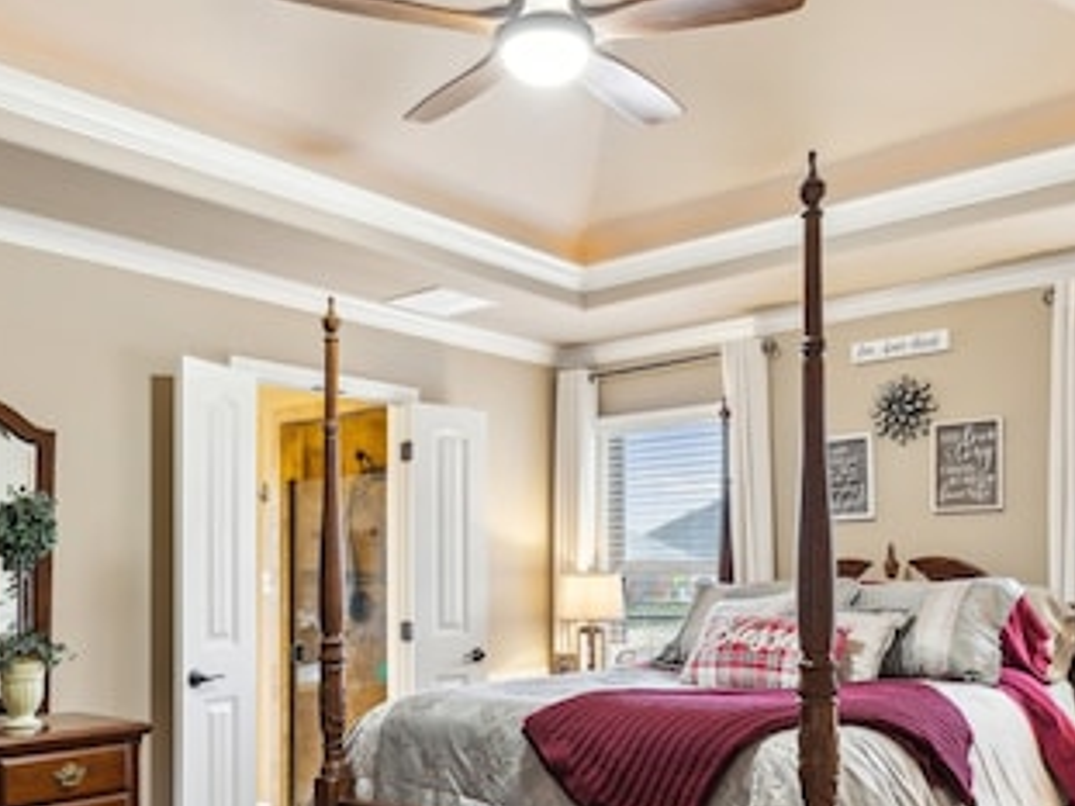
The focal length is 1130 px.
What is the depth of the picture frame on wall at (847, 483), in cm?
489.5
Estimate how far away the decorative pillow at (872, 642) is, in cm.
381.1
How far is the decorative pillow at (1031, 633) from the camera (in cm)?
390.7
